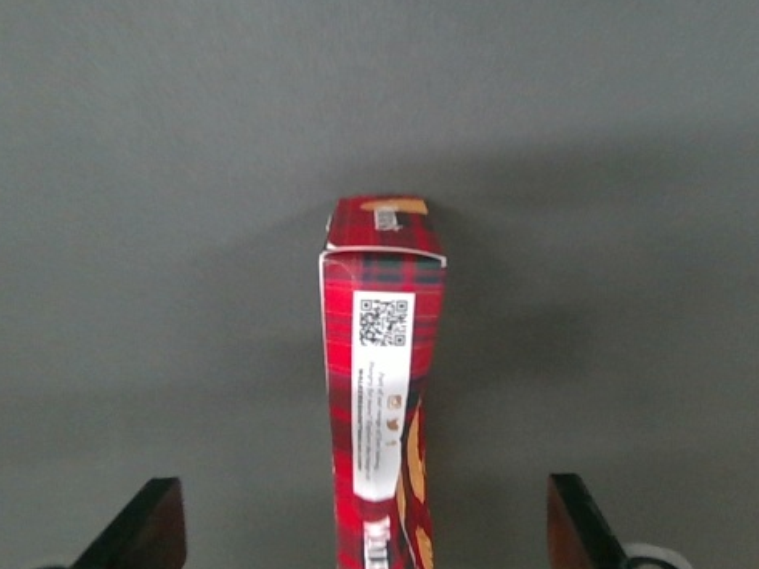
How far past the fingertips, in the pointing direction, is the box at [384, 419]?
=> 4.6 centimetres.
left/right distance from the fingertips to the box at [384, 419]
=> Something like 0.5 centimetres to the right.
